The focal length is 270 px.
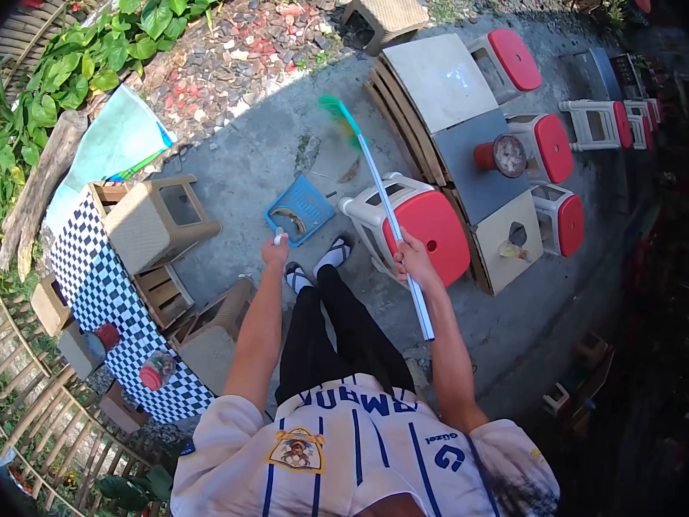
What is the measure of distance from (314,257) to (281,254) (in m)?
0.67

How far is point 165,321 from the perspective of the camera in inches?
38.99

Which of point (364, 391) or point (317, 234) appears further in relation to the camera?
point (317, 234)

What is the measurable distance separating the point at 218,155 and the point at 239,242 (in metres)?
0.47

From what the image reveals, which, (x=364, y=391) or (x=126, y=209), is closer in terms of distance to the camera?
(x=364, y=391)

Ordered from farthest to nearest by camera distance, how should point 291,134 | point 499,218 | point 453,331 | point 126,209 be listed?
point 291,134, point 499,218, point 126,209, point 453,331

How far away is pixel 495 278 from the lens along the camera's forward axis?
45.51 inches

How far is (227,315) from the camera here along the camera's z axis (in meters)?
0.94

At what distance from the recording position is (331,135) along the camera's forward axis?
112.5cm

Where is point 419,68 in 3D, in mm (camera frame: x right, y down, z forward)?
(300, -746, 817)

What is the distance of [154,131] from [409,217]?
4.298 feet

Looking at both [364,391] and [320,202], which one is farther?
[320,202]

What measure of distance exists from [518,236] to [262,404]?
1297 mm

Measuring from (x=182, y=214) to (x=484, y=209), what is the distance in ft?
4.82

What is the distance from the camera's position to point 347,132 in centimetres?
106.0

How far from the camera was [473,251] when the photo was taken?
111.8 centimetres

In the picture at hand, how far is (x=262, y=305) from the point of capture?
0.48 metres

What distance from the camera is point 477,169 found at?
0.95 metres

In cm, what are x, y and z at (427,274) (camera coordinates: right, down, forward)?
(16.0, 3.2, 49.6)

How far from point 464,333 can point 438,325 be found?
143.6 centimetres

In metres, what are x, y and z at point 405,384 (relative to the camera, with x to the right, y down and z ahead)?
(0.146, 0.301, 0.570)

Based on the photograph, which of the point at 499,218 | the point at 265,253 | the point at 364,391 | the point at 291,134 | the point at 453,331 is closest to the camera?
the point at 364,391

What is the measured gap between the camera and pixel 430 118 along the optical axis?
88.3 cm
